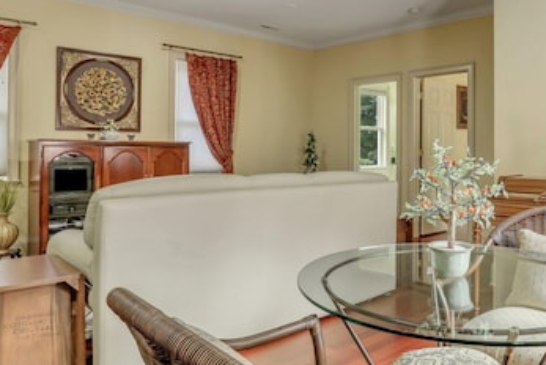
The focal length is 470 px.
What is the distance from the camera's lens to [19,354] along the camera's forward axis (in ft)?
7.64

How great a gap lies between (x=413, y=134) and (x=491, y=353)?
14.1 ft

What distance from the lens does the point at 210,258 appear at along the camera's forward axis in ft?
8.53

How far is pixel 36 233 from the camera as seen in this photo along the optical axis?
4.91 m

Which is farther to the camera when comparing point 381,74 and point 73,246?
point 381,74

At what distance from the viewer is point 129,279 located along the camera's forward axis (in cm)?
235

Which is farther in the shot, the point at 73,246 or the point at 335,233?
the point at 335,233

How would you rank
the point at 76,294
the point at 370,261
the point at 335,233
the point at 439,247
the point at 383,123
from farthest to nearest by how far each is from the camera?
the point at 383,123 > the point at 335,233 > the point at 76,294 > the point at 370,261 > the point at 439,247

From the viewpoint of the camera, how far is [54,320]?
2390 mm

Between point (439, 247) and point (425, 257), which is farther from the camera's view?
point (425, 257)

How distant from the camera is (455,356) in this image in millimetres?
1563

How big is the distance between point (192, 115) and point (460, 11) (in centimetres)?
354

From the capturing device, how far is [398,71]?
5.95m

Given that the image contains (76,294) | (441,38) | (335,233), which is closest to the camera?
(76,294)

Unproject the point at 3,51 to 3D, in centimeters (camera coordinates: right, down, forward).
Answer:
(-250, -128, 491)

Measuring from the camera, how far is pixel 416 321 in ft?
4.44

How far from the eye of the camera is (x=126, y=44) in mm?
5617

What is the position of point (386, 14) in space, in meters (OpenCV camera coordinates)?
(1.37, -2.02, 5.36)

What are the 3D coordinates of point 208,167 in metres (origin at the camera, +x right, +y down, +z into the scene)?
(-0.79, -0.21, 6.34)

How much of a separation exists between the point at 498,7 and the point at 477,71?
5.33ft

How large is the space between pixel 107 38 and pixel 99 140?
4.11 feet

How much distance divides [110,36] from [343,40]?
3061 mm

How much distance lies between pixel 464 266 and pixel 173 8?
4946 millimetres
